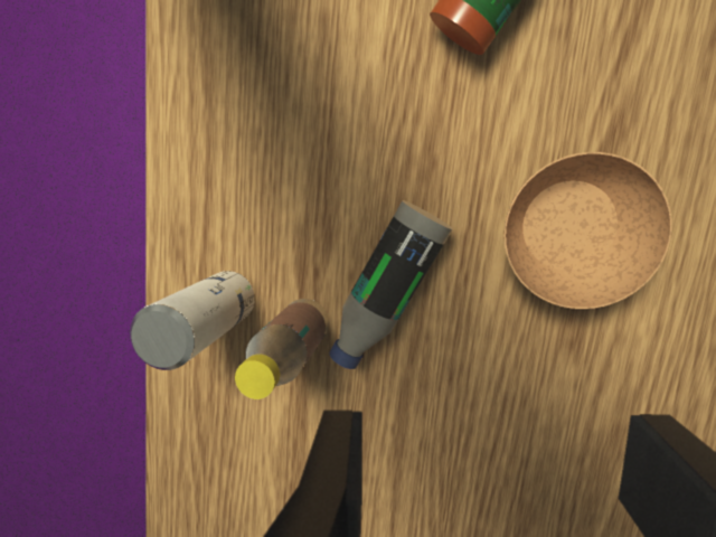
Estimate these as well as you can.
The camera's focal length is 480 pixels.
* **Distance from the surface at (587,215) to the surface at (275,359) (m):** 0.292
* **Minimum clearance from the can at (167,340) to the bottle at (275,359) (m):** 0.031
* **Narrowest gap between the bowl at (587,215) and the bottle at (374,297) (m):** 0.043
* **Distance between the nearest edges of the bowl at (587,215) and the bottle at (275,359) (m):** 0.177
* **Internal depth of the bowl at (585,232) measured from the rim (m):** 0.048
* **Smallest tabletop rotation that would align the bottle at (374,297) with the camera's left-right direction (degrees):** 61
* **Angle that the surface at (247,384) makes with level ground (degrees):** 0
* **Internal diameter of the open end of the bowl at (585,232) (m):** 0.121
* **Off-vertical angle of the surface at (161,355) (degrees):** 90
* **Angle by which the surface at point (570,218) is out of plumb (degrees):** 90
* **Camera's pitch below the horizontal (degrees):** 75
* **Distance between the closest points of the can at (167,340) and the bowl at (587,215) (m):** 0.242
